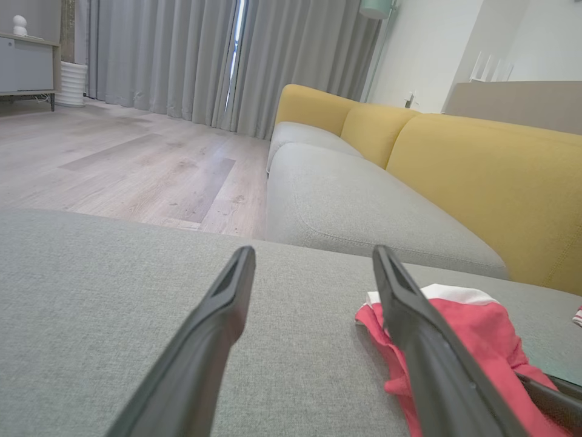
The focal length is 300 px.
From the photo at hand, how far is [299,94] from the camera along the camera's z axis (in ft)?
8.664

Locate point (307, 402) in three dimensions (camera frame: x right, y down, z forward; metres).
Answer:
(0.011, 0.125, 0.194)

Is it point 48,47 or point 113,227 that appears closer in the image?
point 113,227

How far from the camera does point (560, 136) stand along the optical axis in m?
0.726

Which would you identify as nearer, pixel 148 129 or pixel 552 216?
pixel 552 216

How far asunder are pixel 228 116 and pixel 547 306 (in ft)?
11.400

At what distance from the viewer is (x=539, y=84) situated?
110.0 cm

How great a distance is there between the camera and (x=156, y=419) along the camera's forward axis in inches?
2.06

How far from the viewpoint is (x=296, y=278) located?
0.336 m

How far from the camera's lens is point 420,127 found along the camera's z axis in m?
1.390

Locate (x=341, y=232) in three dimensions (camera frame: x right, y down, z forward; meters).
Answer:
(0.103, 0.030, 0.608)

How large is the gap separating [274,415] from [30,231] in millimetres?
325

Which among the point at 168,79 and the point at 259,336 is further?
the point at 168,79

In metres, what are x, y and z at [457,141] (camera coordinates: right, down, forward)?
(0.619, -0.287, 1.071)

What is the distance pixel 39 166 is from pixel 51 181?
0.189 meters

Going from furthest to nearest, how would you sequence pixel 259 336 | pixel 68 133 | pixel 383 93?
pixel 383 93 → pixel 68 133 → pixel 259 336

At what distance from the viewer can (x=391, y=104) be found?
249.7 cm

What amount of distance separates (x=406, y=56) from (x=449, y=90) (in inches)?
35.20

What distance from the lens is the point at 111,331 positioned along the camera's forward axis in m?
0.217

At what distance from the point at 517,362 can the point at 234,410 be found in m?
0.243

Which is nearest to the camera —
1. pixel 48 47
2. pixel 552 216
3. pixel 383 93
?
pixel 552 216

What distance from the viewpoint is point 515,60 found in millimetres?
1559

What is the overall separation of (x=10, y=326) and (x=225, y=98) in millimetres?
3519
